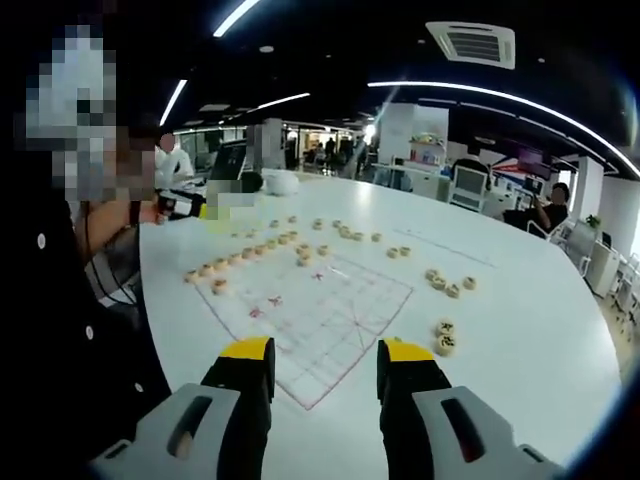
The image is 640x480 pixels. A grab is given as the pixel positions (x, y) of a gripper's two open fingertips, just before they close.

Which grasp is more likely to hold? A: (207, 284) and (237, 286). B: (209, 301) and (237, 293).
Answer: A

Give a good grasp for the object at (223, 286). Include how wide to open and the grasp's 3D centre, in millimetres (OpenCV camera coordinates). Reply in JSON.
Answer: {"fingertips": [[207, 291], [234, 284]], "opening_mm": 44, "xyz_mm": [-160, 72, 286]}

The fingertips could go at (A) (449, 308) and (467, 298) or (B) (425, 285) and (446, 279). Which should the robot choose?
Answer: B

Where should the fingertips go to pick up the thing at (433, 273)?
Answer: [[425, 270], [456, 299]]

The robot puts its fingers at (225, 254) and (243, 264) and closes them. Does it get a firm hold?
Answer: Yes

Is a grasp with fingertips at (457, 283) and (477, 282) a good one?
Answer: Yes

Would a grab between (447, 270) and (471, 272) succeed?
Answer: No

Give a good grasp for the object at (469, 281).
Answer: [[458, 279], [479, 289]]

